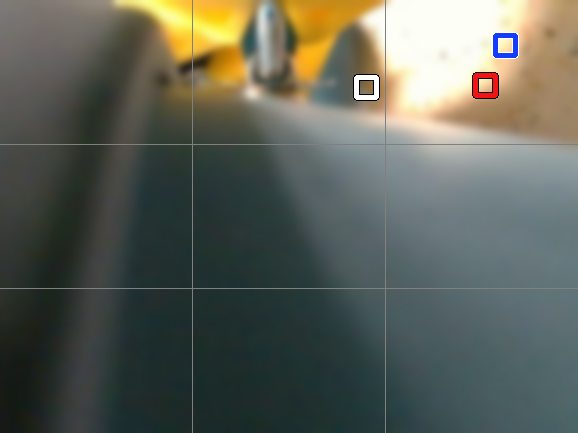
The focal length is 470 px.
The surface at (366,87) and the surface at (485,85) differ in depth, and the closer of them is the surface at (485,85).
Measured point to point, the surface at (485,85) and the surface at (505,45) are 0.009 m apart.
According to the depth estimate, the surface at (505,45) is 0.089 m from the camera.
